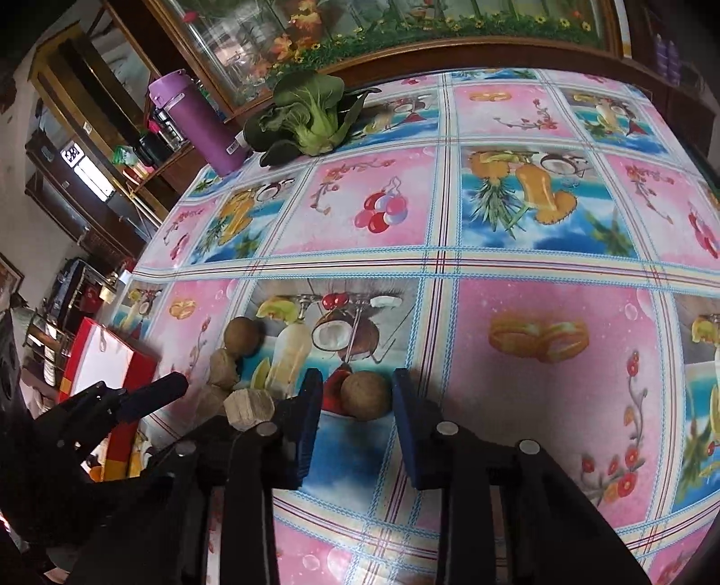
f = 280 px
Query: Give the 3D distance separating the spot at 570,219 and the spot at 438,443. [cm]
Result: 15.9 cm.
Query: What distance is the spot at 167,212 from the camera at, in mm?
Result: 1649 mm.
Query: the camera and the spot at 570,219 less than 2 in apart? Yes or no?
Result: No.
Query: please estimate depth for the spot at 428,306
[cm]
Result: 14.2 cm.
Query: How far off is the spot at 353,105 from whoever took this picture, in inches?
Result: 10.2 in.
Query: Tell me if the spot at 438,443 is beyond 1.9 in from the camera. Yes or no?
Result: Yes.
